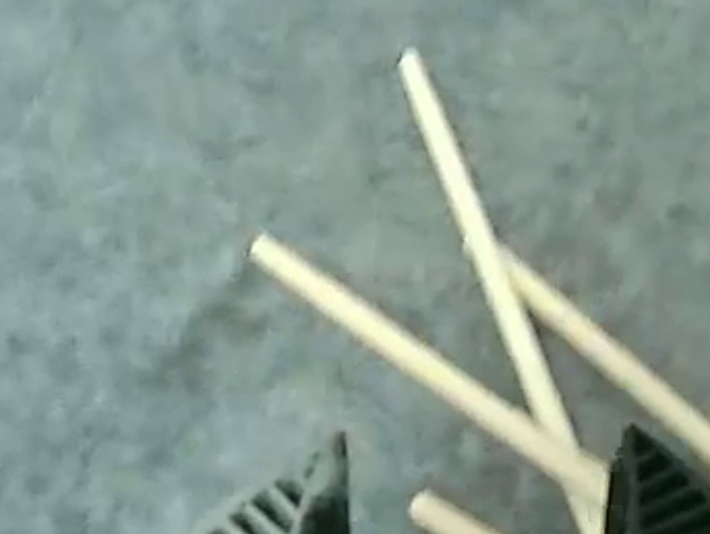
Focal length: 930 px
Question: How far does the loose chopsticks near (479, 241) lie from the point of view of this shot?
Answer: It's 20.0 centimeters away.

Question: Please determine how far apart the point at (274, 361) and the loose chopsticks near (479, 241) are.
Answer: 5.0 centimeters

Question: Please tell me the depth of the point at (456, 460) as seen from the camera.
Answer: About 18.3 centimeters.

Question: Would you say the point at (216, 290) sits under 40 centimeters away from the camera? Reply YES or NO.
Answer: YES

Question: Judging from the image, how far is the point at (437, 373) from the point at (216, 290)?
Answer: That's roughly 5.0 centimeters.

